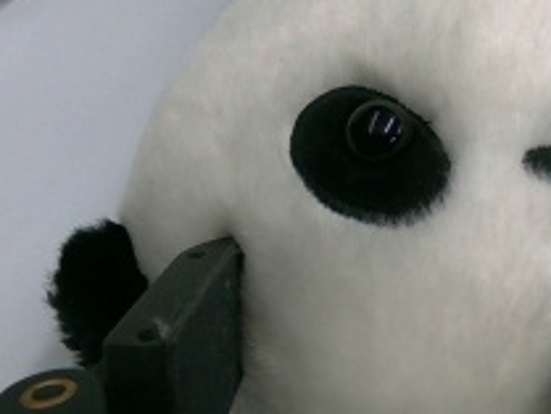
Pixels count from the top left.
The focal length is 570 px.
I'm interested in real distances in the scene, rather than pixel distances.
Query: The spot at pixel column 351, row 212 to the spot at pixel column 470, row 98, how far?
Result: 2.4 centimetres.
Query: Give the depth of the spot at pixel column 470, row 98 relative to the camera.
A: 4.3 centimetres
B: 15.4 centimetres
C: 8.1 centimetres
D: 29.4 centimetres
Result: C: 8.1 centimetres
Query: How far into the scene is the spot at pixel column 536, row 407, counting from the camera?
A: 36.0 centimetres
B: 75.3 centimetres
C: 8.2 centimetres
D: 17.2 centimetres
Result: C: 8.2 centimetres
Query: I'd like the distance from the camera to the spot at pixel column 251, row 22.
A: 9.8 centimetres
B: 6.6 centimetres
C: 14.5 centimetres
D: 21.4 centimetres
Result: A: 9.8 centimetres
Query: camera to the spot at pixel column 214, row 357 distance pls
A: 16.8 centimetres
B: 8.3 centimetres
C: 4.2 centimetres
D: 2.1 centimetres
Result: B: 8.3 centimetres
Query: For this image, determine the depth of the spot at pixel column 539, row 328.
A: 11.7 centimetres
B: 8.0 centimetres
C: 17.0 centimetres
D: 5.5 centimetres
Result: B: 8.0 centimetres
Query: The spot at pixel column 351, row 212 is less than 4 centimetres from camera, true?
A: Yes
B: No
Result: B: No
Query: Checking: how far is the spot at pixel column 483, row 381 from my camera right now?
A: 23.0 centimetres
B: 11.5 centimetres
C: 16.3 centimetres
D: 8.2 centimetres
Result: D: 8.2 centimetres
